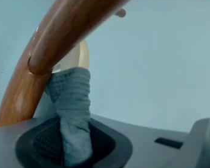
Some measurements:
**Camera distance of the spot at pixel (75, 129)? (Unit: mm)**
83 millimeters from the camera.

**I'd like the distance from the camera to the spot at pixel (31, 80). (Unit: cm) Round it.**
8 centimeters, roughly.

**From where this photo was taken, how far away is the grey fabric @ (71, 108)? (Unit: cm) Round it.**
Around 9 centimeters.

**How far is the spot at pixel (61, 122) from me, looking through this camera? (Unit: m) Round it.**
Roughly 0.08 meters from the viewpoint.

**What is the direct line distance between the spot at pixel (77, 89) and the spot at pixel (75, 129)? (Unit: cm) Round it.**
Looks like 4 centimeters.

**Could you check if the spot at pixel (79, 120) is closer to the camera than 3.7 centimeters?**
nope

